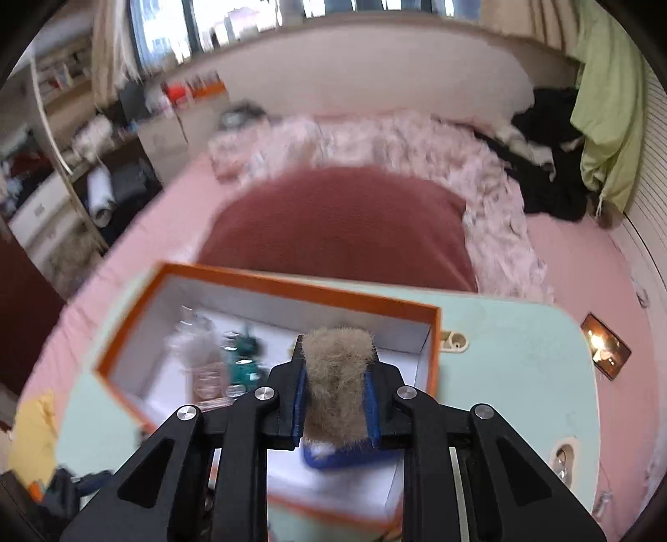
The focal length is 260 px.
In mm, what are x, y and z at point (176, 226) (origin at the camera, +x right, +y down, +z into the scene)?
(-511, -176, 692)

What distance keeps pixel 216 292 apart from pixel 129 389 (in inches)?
4.94

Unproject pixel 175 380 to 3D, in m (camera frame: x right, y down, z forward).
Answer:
(-0.140, 0.086, 0.178)

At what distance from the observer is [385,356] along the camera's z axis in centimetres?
18.2

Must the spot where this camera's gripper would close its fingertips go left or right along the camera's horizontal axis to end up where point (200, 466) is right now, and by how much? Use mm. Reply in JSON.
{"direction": "left", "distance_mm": 37}

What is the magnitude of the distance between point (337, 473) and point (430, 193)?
0.296m

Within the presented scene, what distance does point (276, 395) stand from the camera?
2.80 inches

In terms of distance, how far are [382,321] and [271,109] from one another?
129.2 cm

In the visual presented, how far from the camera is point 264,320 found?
20.8cm

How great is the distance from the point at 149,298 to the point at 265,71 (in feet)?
3.991

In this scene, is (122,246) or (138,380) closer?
(138,380)

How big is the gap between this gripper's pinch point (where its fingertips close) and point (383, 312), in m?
0.047

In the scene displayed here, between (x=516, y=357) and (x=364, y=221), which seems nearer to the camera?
(x=516, y=357)

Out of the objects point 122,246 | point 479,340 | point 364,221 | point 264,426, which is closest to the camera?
point 264,426

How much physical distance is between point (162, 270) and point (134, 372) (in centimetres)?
9.6

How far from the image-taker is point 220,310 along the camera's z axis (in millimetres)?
221

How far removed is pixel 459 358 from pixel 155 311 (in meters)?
0.263

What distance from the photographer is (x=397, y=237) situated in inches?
9.76

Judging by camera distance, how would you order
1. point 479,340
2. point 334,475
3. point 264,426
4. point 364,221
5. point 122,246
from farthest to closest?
point 122,246 → point 364,221 → point 479,340 → point 334,475 → point 264,426

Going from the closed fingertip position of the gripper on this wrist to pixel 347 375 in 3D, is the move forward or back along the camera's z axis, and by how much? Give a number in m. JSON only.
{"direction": "back", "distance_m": 0.035}

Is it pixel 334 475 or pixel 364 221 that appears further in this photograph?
pixel 364 221

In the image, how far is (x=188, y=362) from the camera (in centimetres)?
16.6

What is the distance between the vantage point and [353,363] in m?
0.097

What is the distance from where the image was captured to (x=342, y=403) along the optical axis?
93 mm

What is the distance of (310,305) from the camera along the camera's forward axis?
0.176m

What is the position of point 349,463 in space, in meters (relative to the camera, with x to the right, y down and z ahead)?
(0.008, 0.116, 0.132)

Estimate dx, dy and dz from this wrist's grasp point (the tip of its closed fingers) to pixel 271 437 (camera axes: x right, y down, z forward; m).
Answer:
(-0.019, 0.006, -0.071)
